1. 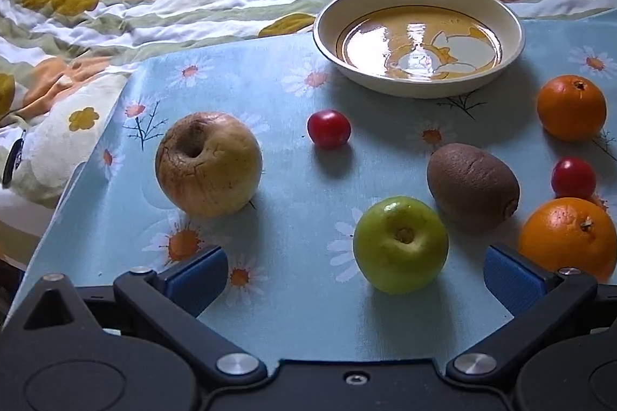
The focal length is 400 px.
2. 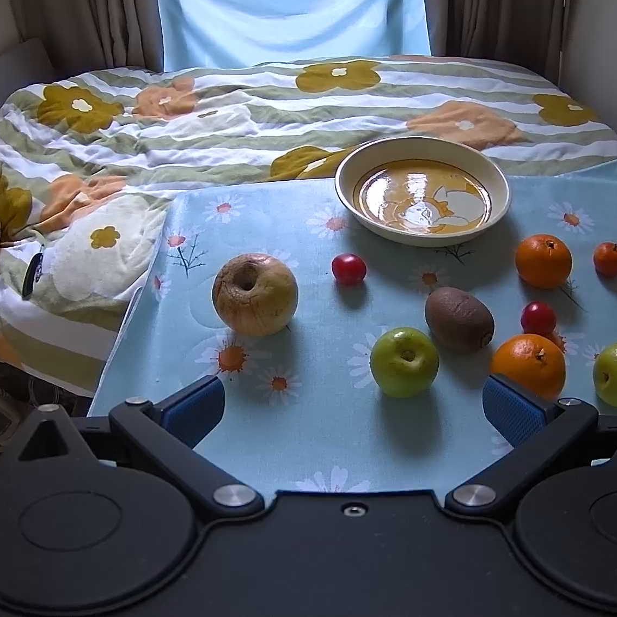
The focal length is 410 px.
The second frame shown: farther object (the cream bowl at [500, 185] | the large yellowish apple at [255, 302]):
the cream bowl
